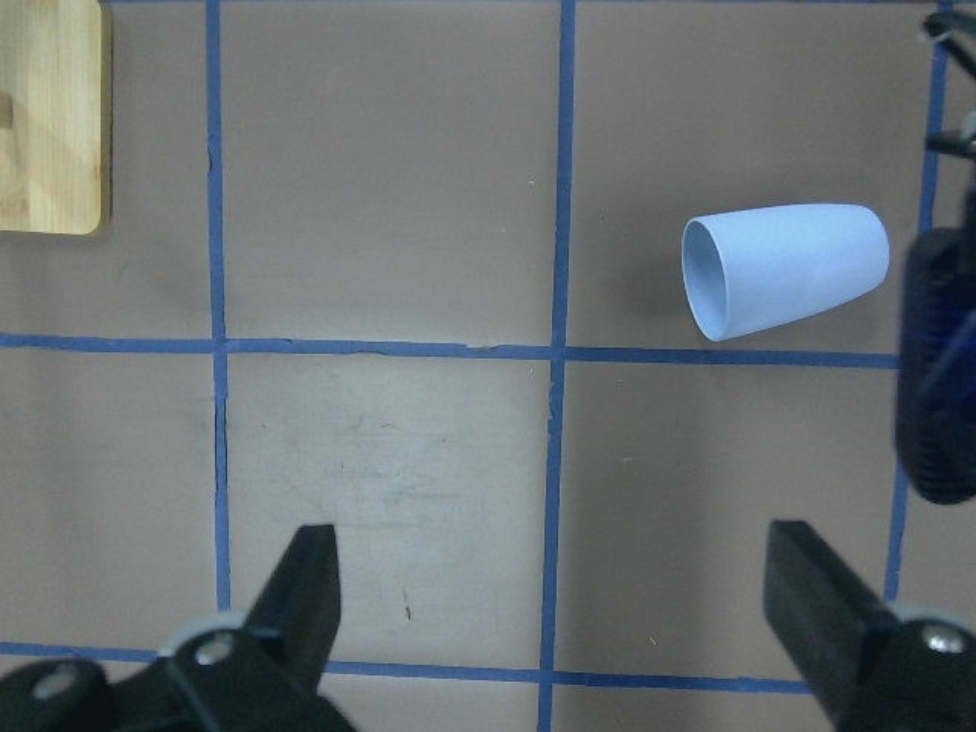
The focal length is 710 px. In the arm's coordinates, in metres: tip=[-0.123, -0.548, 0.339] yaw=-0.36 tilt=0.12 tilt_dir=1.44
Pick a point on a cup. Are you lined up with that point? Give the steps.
Cup: at (801, 269)
Going straight down, the gripper lands at: (542, 375)
Offset right in the image: about 0.151 m
Offset up in the image: about 0.068 m
Image right, in the arm's axes = (cos(yaw), sin(yaw)) = (cos(-0.36), sin(-0.36)) = (0.936, -0.352)
Image up, in the arm's axes = (-sin(yaw), cos(yaw)) = (0.352, 0.936)
Move = offset right * image right + offset up * image up = 0.151 * (0.936, -0.352) + 0.068 * (0.352, 0.936) = (0.165, 0.010) m
New position = tip + move = (-0.123, -0.548) + (0.165, 0.010) = (0.042, -0.538) m
Distance to move = sqrt(0.165^2 + 0.010^2) = 0.165 m
Lined up (within 0.02 m)? 0.165 >= 0.02, so no
